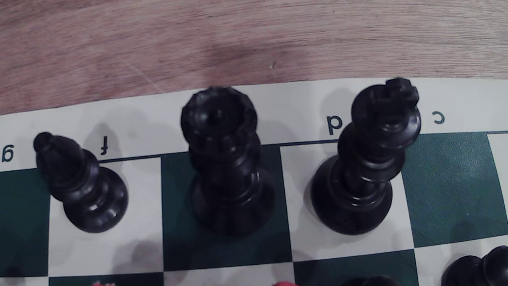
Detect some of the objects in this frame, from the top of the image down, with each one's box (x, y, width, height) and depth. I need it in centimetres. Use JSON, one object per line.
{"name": "black chess pawn", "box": [310, 78, 111, 157], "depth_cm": 12.8}
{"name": "black chess pawn", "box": [181, 87, 94, 148], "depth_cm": 12.9}
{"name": "black chess pawn", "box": [33, 132, 96, 101], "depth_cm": 13.6}

